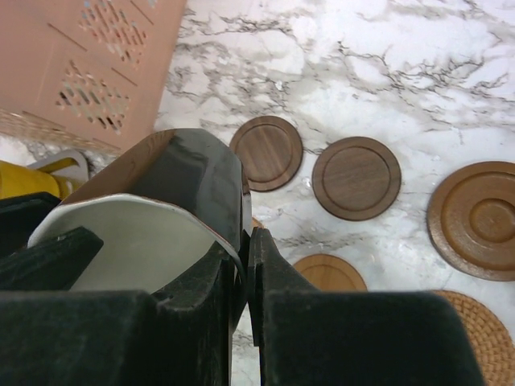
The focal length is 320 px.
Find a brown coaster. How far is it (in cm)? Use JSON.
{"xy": [471, 211], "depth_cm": 29.4}
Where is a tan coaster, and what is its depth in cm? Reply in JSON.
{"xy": [488, 335], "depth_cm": 27.9}
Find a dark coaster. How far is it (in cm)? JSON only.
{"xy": [267, 144], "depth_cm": 36.6}
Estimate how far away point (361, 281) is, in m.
0.316
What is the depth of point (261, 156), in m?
0.366
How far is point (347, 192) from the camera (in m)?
0.332
